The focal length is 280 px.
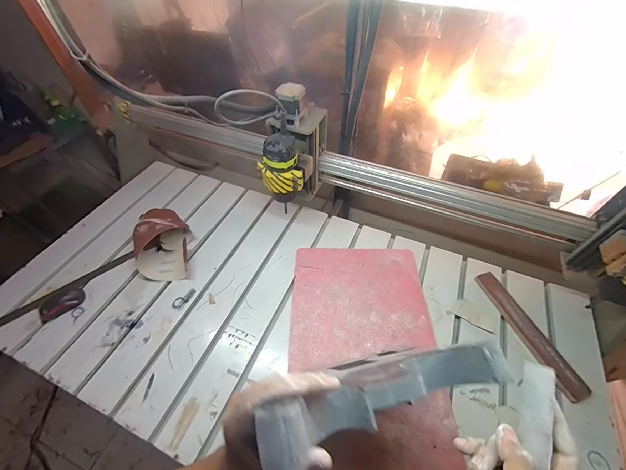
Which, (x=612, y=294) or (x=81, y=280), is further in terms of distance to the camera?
(x=81, y=280)

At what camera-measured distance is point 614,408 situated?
124.5 centimetres

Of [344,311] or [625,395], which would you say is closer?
[344,311]

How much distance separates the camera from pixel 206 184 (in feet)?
3.293

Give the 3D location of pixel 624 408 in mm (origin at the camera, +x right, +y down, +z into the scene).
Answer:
(1358, 753, 1233)

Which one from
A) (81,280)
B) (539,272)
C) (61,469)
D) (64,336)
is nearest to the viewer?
(64,336)

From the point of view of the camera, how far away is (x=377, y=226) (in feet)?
3.562

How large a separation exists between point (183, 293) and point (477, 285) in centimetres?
77.3

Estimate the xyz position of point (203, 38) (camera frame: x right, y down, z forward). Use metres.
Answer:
(-0.560, -1.007, 1.454)

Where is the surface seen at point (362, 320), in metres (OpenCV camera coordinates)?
(0.120, 0.208, 0.688)

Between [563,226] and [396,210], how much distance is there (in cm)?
49.1

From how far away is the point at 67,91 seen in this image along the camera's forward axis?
115.8cm

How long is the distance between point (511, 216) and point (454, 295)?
234 mm

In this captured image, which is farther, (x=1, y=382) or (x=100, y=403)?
(x=1, y=382)

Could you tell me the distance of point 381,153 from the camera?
110.4cm

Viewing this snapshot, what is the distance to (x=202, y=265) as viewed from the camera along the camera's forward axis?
0.795m

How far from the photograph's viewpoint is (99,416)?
1221 mm

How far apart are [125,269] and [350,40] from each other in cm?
82.6

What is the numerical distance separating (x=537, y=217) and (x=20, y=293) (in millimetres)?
1316

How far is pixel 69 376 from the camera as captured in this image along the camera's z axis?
2.015 ft

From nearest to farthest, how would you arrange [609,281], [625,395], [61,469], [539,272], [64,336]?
[609,281]
[64,336]
[539,272]
[61,469]
[625,395]

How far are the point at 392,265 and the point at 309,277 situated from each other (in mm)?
227

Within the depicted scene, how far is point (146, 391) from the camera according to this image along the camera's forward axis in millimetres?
599
